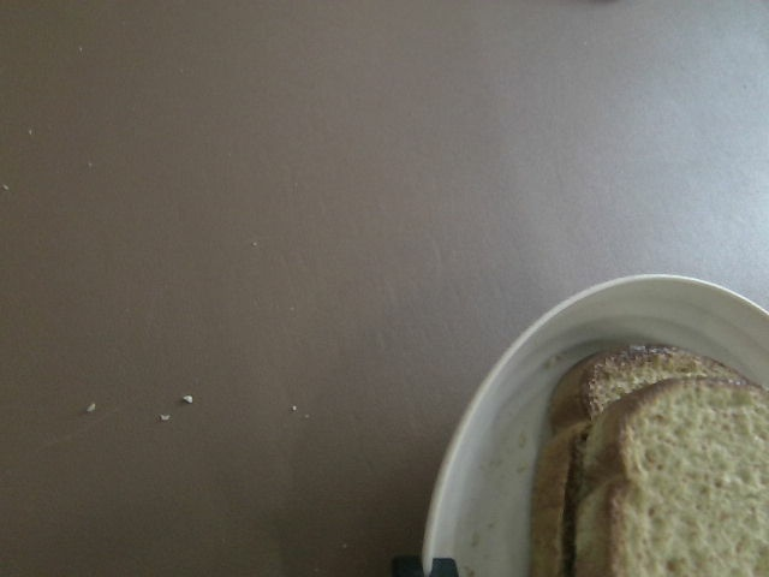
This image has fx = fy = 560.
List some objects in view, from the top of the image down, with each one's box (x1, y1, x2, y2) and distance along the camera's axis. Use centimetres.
- white bowl: [423, 275, 769, 577], 17.7 cm
- brown bread slice: [531, 345, 743, 577], 18.8 cm
- brown bread slice: [574, 379, 769, 577], 16.3 cm

